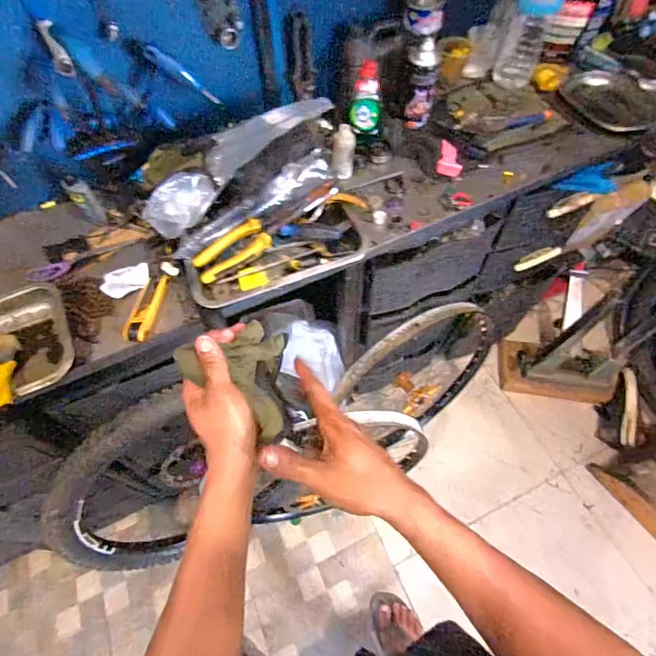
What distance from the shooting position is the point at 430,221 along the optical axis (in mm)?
791

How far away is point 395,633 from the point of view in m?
1.217

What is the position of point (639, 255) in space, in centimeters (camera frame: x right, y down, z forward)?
(109.8, -26.8, 155.8)

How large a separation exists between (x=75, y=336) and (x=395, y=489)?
0.575 m

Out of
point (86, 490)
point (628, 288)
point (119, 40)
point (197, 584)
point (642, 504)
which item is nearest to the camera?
point (197, 584)

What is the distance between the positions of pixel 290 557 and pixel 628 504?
102.8 centimetres

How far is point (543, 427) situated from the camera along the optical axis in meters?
1.473

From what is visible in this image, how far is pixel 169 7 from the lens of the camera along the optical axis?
63.6 cm

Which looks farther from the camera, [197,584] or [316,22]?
[316,22]

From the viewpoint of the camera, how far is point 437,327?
1.222 meters

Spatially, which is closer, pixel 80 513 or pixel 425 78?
pixel 425 78

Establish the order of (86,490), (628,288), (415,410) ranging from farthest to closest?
(628,288), (415,410), (86,490)

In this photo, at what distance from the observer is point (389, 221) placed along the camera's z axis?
811mm

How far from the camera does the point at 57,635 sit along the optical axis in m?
1.289

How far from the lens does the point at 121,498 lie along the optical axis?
3.155 ft

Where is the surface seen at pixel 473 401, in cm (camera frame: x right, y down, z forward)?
(48.3, 23.7, 149.5)

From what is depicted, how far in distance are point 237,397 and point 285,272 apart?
1.044 feet

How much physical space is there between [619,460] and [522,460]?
0.897 ft

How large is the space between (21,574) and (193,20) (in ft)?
5.260

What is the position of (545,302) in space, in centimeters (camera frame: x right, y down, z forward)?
(79.2, -10.4, 161.3)

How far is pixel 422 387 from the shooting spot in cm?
123.5

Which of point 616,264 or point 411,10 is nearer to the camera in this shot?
point 411,10

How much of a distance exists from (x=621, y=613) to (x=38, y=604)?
1707 mm
